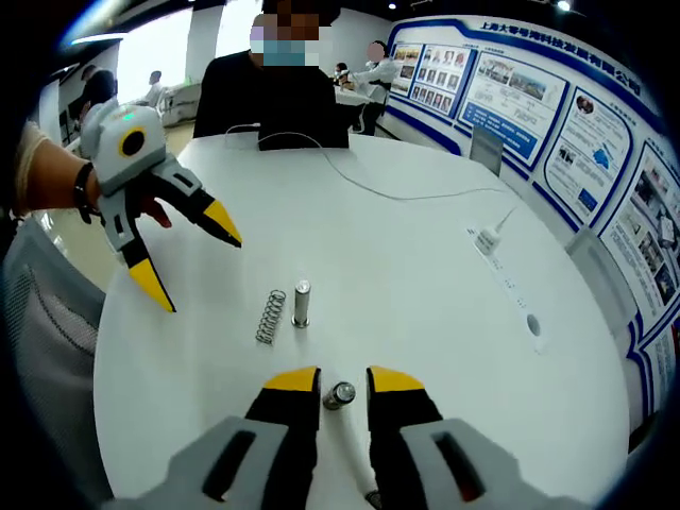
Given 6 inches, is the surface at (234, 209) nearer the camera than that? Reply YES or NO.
NO
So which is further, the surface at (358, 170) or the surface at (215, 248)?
The surface at (358, 170)
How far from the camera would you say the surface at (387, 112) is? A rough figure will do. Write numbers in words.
One hundred thirty-seven inches
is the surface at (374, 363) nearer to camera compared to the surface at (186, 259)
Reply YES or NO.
YES
